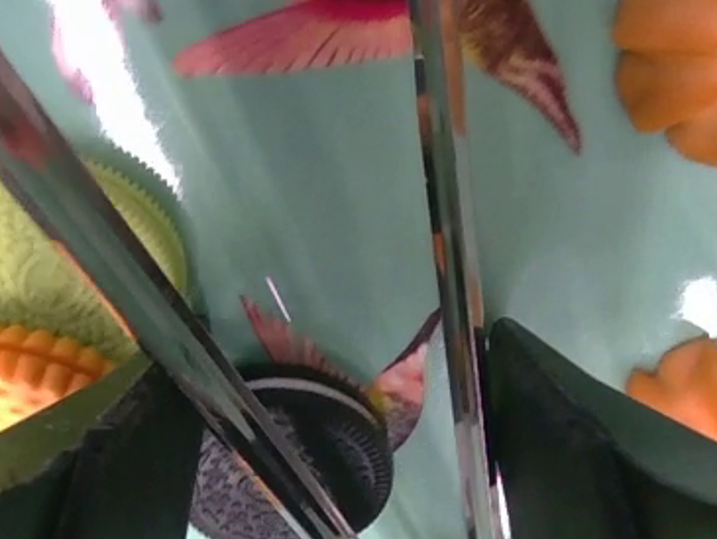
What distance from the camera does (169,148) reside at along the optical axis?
130 mm

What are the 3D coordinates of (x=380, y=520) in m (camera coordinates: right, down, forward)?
(0.005, 0.059, 0.185)

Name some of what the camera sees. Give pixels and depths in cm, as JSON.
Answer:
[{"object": "black cookie", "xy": [352, 457], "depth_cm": 15.2}]

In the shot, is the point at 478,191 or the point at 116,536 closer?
the point at 116,536

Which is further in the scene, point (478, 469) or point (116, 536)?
point (478, 469)

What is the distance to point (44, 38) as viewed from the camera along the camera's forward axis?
0.12 m

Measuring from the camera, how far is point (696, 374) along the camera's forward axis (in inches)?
6.01

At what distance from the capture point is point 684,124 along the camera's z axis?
4.78 inches

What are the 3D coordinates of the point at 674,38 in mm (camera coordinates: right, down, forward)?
(46, -34, 111)

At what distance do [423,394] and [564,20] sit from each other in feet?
0.26

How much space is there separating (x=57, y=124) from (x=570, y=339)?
10.3 cm

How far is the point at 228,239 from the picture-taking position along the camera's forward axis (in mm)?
140

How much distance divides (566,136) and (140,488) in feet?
0.28

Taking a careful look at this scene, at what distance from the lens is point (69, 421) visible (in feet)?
0.30

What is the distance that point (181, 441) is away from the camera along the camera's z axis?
0.12m

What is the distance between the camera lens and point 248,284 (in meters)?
0.15

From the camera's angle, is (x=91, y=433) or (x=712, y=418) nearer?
(x=91, y=433)

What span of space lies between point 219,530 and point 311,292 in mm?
58
